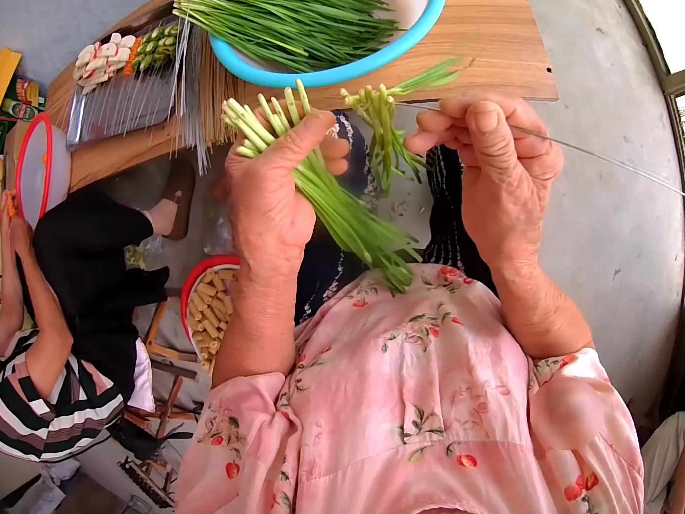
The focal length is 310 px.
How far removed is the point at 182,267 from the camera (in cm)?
91.3

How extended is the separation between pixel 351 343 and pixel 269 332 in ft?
0.264

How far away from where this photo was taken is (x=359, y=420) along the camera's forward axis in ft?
0.678

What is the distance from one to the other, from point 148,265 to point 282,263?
3.119ft

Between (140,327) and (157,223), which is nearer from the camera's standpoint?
(157,223)

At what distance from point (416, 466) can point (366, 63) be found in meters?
0.413

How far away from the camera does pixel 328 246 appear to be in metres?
0.369

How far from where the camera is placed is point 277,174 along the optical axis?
7.72 inches

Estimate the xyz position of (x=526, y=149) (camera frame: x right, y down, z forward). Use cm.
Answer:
(10.2, -5.9, 14.0)

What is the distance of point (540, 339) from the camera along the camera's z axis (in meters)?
0.232

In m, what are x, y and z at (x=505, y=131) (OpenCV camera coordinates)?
(0.087, -0.067, 0.137)

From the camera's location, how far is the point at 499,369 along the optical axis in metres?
0.220

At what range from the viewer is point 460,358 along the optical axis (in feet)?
0.786

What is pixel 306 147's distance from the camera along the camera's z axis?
0.658 feet

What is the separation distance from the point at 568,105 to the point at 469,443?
89.2 centimetres

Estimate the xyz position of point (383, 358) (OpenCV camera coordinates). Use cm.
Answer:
(3.6, 9.1, 26.3)

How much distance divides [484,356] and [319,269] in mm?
212

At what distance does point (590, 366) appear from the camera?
0.658 ft

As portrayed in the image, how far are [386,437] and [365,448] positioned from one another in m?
0.022
